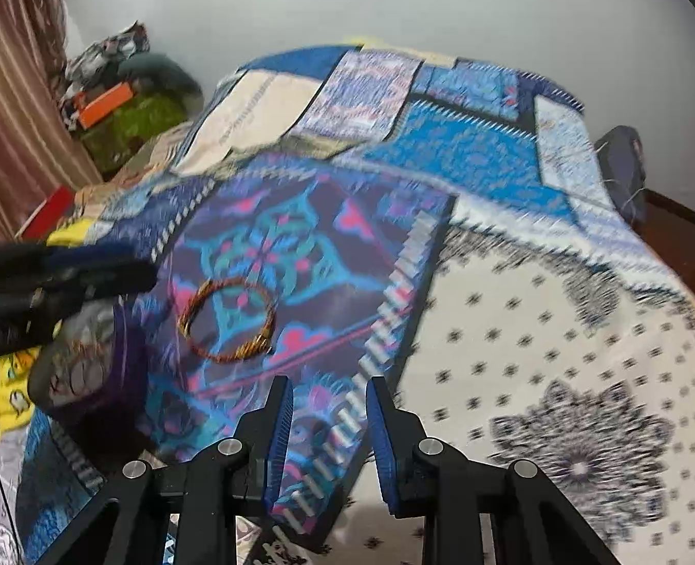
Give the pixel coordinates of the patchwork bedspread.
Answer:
(541, 330)

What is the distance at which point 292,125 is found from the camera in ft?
1.61

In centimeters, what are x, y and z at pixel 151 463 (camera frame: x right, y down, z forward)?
(-10.8, 10.0, 13.1)

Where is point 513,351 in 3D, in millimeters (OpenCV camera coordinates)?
(92, 36, 155)

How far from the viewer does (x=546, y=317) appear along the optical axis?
158 mm

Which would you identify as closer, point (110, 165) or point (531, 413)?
point (531, 413)

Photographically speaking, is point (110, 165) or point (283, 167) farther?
point (110, 165)

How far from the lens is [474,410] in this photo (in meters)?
0.15

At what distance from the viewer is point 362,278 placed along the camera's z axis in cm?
18.2

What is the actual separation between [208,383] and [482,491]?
154mm

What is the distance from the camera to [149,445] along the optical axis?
138 mm

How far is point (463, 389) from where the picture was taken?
0.501ft

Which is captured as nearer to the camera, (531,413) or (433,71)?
(531,413)

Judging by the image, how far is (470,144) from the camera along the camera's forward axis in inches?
16.36

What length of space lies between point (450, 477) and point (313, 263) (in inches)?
5.86

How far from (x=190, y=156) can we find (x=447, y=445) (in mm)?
541

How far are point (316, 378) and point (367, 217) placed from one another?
111mm

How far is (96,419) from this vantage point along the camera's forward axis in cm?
13.4

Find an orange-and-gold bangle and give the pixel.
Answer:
[226, 323]
